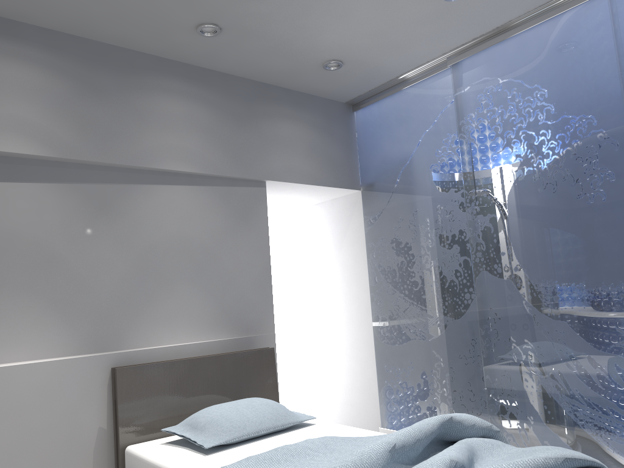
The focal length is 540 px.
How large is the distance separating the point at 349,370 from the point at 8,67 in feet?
10.9

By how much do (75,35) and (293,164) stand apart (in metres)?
1.69

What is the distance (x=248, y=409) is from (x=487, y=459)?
1302mm

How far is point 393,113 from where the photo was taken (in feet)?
14.0

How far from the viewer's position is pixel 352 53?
3666 millimetres

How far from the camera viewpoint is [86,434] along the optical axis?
2833 millimetres

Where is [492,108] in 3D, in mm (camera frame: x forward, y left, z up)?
(3529, -1180, 822)

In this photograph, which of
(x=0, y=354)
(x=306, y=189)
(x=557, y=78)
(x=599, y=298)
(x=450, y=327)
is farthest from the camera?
(x=306, y=189)

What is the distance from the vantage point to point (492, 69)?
354 cm

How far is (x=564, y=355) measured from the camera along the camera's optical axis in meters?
3.12

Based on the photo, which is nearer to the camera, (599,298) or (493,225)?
(599,298)

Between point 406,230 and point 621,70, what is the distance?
5.78 ft

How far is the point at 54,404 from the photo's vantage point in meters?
2.74

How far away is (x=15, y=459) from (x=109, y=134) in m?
1.80

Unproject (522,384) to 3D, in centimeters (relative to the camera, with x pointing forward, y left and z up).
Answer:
(332, -130, -92)

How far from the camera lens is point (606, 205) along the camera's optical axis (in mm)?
2958

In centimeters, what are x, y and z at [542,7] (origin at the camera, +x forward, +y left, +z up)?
(322, -137, 135)

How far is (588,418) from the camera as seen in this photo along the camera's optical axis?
301 centimetres

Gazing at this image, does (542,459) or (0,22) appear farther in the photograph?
(0,22)

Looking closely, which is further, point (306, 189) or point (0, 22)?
point (306, 189)

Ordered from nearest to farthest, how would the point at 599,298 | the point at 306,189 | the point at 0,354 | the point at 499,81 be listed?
the point at 0,354
the point at 599,298
the point at 499,81
the point at 306,189

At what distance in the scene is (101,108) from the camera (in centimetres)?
321

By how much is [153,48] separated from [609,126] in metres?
2.72
